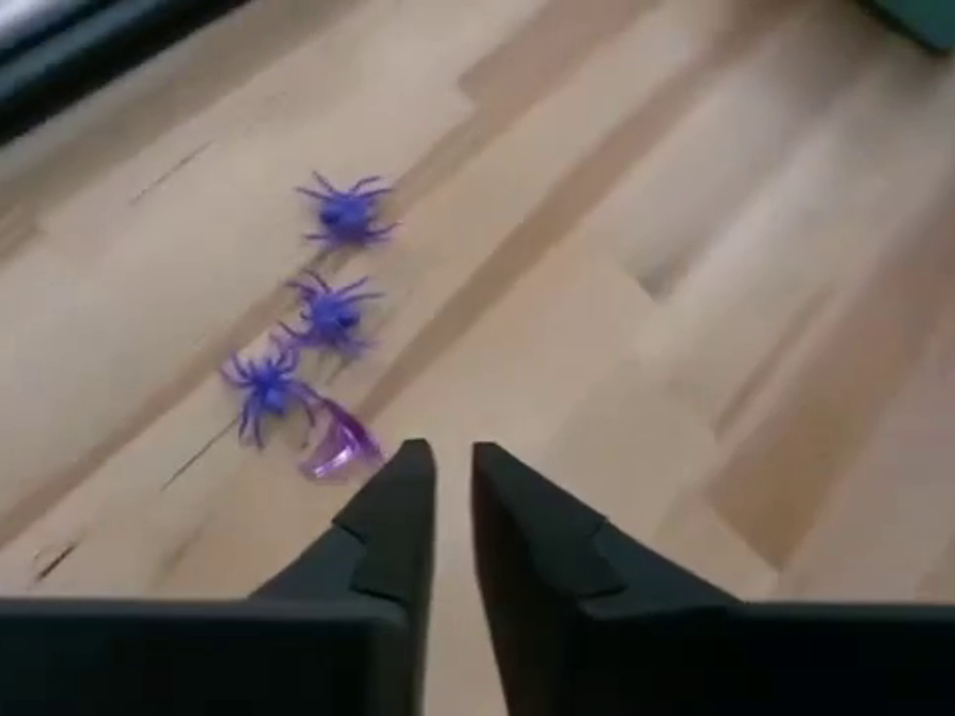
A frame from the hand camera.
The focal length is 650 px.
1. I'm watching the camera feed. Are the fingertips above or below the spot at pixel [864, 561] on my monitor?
Above.
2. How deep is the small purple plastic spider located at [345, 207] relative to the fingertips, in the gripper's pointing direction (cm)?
12.2 centimetres.
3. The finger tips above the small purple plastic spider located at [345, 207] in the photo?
No.
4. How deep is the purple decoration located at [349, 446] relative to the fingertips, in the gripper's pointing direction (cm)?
7.9 centimetres.
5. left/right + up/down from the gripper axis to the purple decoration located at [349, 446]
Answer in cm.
2.6 centimetres left, 3.5 centimetres down.
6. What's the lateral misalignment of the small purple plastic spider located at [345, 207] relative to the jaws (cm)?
2.9 centimetres left.
